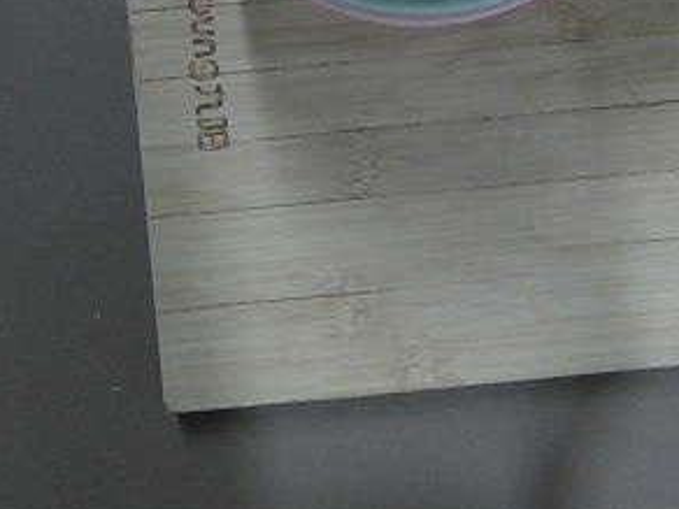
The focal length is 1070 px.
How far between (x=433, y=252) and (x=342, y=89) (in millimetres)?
61

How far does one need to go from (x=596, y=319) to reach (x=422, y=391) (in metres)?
0.06

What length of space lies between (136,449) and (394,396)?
0.09m

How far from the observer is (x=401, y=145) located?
34.7 cm

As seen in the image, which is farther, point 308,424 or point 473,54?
point 308,424

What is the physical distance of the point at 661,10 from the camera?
33.7 cm

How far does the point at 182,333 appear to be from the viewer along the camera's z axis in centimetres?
35.8

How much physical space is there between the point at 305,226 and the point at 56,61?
103 mm

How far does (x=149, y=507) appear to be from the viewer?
0.38 meters

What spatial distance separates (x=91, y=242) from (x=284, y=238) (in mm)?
69

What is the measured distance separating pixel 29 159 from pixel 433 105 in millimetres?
139

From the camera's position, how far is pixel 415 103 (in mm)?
346

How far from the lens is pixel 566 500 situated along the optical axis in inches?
14.49

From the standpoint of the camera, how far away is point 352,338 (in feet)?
1.16

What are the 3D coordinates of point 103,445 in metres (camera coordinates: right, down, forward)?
(-0.079, 0.064, 0.379)

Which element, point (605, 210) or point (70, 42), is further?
point (70, 42)

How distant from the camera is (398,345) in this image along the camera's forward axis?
1.158 ft

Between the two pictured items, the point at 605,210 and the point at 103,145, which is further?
the point at 103,145

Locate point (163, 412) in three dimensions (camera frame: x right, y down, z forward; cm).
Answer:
(-5.9, 5.3, 37.6)

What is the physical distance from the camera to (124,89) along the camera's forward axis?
1.208 feet

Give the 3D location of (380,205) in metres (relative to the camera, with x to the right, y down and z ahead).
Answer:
(0.013, -0.016, 0.349)
